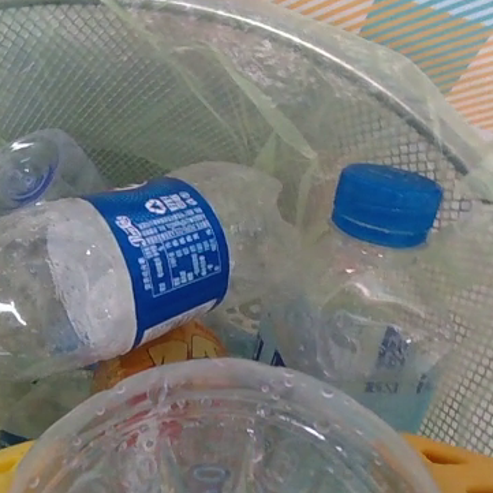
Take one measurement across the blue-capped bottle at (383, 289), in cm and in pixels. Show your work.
Actual size ≈ 5.5 cm
Opposite edges: (306, 250), (450, 323)
Size in pixels = √((450 − 306)² + (323 − 250)²) = 161 px
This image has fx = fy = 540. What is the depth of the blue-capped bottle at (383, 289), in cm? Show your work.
Distance = focal length × actual size / size in pixels = 540 × 5.5 / 161 = 18.4 cm
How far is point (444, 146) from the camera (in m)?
0.17
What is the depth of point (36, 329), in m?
0.15
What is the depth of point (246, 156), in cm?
20.8
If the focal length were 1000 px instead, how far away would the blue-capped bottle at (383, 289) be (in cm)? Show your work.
Distance = focal length × actual size / size in pixels = 1000 × 5.5 / 161 = 34.2 cm
